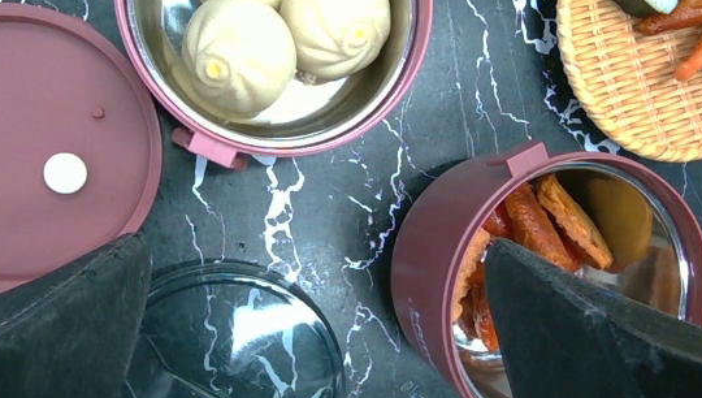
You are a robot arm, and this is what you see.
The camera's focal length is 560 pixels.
[INFO] the spot at 646,72 to the spot at 83,397 dist (centimetres): 37.7
[INFO] depth reading for the spot at 646,72 (centimetres): 36.9
[INFO] true distance the spot at 602,245 to the spot at 150,333 (centimetres): 26.0
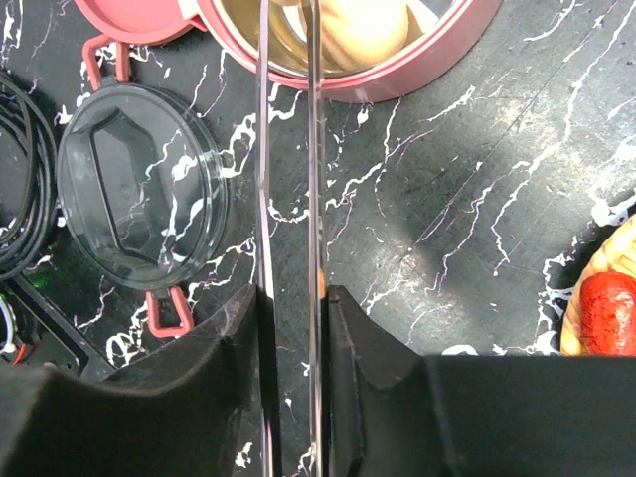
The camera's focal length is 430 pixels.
[INFO] the spot at 422,163 to the spot at 97,315 dist (centimetres): 29.1
[INFO] depth reading for the spot at 579,201 (centimetres): 21.4
[INFO] true distance the spot at 346,187 to the spot at 304,418 (centimetres): 16.4
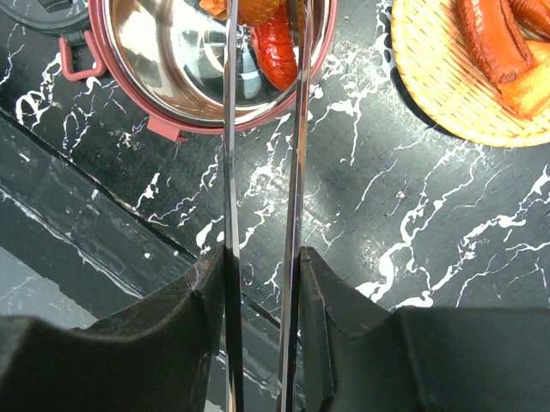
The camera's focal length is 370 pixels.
[INFO] the spot at 336,80 to the spot at 250,348 dist (centimetres): 26.4
[INFO] depth reading for the spot at 498,88 (centimetres): 26.9
[INFO] true distance the spot at 276,329 to the spot at 45,264 (centimetres): 24.6
